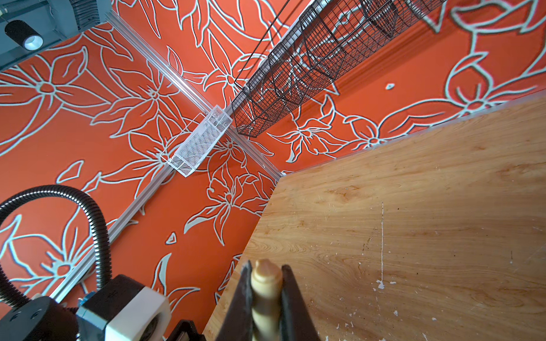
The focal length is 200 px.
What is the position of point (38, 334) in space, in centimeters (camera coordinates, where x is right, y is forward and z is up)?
(-17.9, 15.1, -11.7)

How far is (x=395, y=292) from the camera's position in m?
0.349

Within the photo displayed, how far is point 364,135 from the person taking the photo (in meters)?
0.638

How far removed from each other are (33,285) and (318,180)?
34.15 inches

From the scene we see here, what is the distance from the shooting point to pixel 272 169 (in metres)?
1.014

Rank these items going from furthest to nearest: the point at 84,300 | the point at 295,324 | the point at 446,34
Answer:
the point at 446,34, the point at 84,300, the point at 295,324

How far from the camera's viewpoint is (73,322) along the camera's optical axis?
0.569 feet

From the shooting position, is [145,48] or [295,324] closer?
[295,324]

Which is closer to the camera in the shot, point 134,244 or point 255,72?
point 255,72

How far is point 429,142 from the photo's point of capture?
480mm

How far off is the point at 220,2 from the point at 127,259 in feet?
2.572

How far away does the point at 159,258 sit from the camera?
69.1 centimetres

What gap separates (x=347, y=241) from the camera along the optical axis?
18.99 inches

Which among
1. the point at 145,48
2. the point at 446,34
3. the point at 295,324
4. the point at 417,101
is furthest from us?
the point at 145,48

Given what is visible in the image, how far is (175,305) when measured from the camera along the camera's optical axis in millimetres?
695

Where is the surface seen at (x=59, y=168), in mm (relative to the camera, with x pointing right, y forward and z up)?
(-654, 588, 7)

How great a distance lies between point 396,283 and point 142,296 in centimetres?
38.5

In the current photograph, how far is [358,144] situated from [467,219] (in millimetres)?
376

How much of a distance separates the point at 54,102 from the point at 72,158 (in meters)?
0.181

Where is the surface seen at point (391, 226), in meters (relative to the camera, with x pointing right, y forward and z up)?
(0.243, 0.423, -0.108)

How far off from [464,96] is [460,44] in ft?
0.371

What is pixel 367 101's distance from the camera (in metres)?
0.557

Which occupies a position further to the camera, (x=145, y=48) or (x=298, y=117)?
(x=145, y=48)
